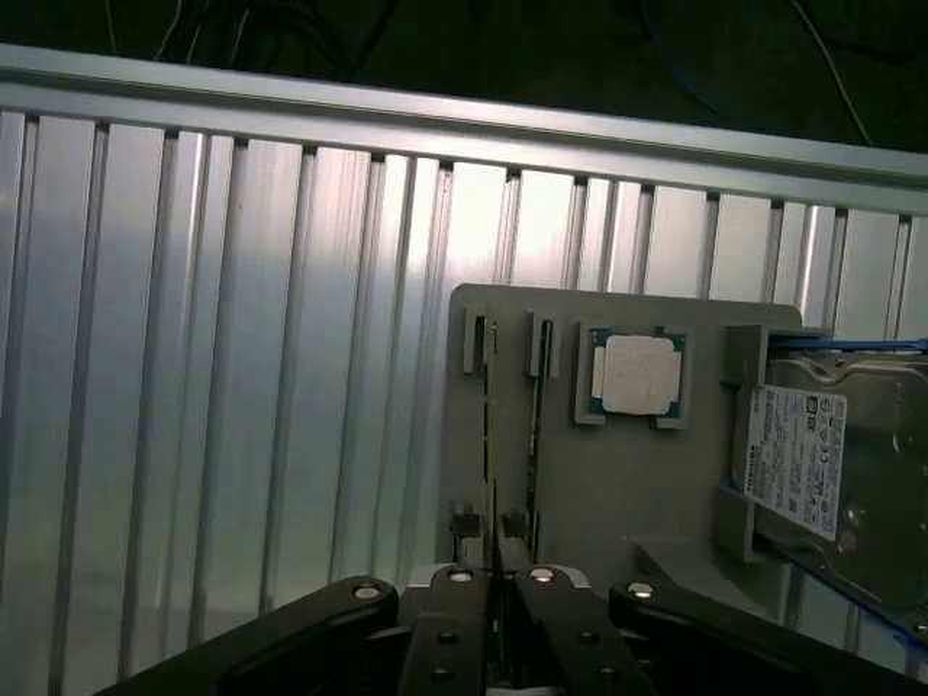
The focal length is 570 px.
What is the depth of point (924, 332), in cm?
34.0
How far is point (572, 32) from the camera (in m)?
1.11
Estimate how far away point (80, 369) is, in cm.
32.4
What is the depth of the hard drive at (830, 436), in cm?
24.4
